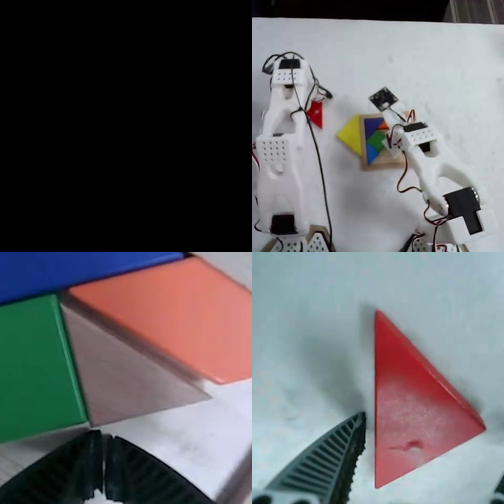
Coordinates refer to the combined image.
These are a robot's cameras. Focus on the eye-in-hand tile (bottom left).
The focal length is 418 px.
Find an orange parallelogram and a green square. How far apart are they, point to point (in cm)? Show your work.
Orange parallelogram: pixel (205, 315), depth ~ 11.2 cm
Green square: pixel (1, 371), depth ~ 11.1 cm
Gap across the image ~ 5.6 cm
Depth gap = 11.2 - 11.1 = 0.1 cm
Straight-line distance = sqrt(gap across the image**2 + depth gap**2) = sqrt(5.6**2 + 0.1**2) = 5.6 cm
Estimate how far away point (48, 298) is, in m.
0.109
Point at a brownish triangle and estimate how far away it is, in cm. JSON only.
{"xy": [126, 376], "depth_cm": 11.3}
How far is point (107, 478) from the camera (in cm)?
11.3
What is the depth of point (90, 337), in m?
0.111
